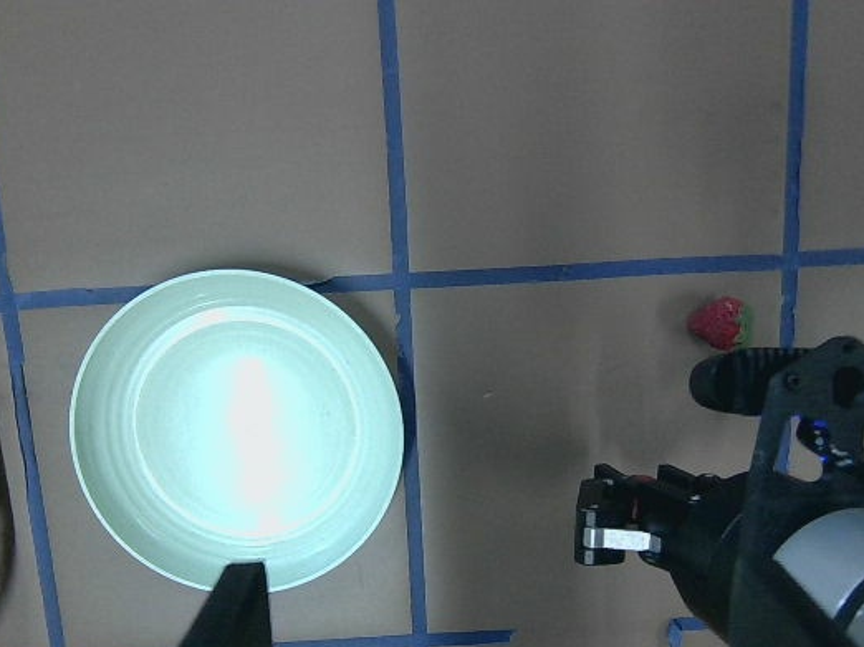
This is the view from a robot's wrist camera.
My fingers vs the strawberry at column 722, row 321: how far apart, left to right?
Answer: right 144 millimeters
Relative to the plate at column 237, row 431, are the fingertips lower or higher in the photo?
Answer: lower
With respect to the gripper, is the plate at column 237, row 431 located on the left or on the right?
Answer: left
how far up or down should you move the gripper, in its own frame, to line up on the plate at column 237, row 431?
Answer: down 50 millimeters
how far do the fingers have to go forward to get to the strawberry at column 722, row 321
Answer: 307 millimeters
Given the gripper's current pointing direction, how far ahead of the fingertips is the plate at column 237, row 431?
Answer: 312 millimeters
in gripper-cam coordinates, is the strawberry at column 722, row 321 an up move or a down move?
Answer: up
